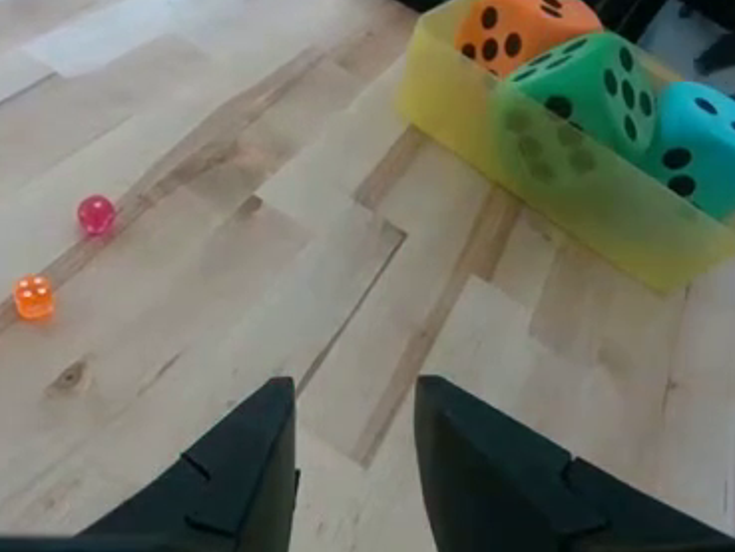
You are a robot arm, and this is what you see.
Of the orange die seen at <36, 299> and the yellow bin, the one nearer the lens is the orange die.
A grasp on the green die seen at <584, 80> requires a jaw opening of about 8.1 centimetres.
